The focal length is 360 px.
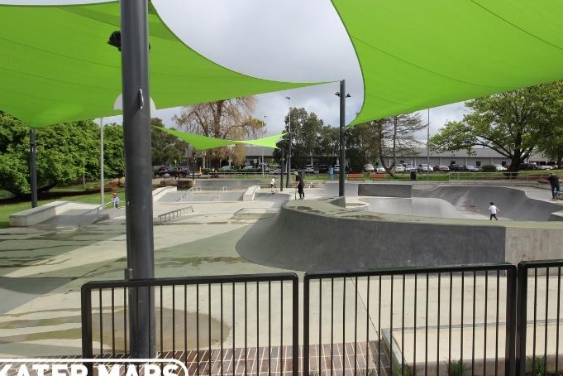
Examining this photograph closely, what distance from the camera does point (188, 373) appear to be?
3356mm

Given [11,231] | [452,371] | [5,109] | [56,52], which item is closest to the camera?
[452,371]

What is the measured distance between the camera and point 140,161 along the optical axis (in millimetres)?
3455

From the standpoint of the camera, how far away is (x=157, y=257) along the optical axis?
359 inches

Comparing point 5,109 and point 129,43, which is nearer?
point 129,43

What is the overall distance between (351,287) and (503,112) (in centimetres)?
4085

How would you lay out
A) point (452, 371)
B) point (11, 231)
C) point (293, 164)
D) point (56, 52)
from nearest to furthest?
1. point (452, 371)
2. point (56, 52)
3. point (11, 231)
4. point (293, 164)

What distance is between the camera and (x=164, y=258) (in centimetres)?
903

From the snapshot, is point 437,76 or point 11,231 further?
point 11,231

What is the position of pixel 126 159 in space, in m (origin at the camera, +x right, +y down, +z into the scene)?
(-1.44, -0.27, 3.46)

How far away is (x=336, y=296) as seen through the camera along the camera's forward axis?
18.8 ft

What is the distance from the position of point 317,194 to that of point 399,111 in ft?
59.3

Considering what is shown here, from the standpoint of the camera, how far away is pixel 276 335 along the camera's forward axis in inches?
169

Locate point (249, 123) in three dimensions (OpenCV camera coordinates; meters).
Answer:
(-4.21, -8.54, 48.20)

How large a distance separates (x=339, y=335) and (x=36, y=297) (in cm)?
532

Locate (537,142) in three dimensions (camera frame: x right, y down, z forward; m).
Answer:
(26.14, -4.67, 35.46)

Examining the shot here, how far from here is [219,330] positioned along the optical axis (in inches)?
188

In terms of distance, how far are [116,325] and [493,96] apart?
45523 mm

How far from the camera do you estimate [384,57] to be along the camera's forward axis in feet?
22.3

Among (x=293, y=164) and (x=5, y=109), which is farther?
(x=293, y=164)

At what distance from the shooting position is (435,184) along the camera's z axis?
1197 inches

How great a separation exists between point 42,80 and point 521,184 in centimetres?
3518

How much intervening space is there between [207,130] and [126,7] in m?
45.6
